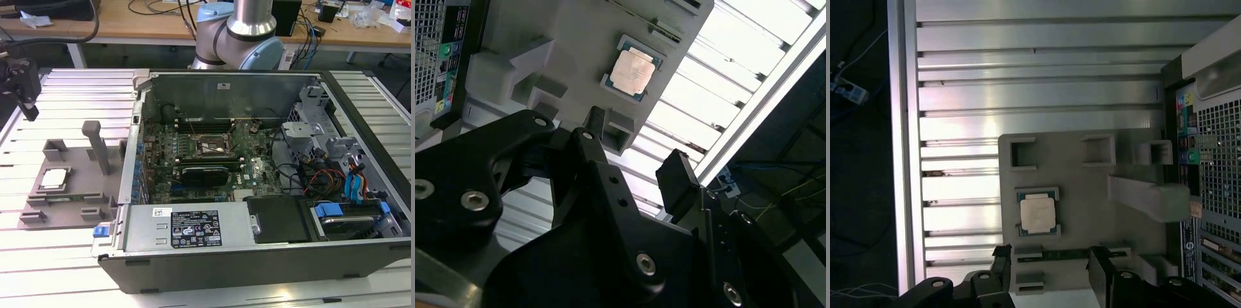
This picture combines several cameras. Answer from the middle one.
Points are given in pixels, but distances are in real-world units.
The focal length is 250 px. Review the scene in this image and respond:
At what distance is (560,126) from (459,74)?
254 millimetres

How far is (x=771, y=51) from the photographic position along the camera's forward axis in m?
0.29

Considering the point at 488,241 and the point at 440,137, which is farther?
the point at 440,137

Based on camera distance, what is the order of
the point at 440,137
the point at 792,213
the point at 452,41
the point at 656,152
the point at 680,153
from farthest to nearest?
the point at 792,213 → the point at 656,152 → the point at 440,137 → the point at 452,41 → the point at 680,153

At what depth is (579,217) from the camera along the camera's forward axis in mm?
80

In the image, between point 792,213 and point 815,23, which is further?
point 792,213

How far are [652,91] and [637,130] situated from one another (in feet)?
0.18

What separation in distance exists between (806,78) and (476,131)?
1.35m

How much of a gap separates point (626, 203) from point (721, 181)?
1.39m

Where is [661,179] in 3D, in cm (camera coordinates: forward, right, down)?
(14.7, 2.5, 1.6)

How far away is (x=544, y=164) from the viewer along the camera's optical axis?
10.3 centimetres

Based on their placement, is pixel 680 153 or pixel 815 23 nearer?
pixel 680 153

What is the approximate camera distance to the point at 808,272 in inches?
56.95

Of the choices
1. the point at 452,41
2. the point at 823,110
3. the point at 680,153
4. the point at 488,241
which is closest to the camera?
the point at 488,241

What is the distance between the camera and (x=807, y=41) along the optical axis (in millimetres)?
287

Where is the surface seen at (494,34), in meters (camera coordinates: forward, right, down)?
(0.286, -0.142, -0.134)

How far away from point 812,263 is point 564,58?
5.904 feet

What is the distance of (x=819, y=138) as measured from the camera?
1202mm

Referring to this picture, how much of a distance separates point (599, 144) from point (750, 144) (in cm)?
131.2

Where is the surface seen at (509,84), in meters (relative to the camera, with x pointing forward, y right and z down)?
(0.179, -0.078, -0.049)

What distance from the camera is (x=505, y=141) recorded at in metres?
0.09

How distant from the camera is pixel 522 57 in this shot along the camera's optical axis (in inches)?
8.25

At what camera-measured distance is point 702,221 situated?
96 millimetres
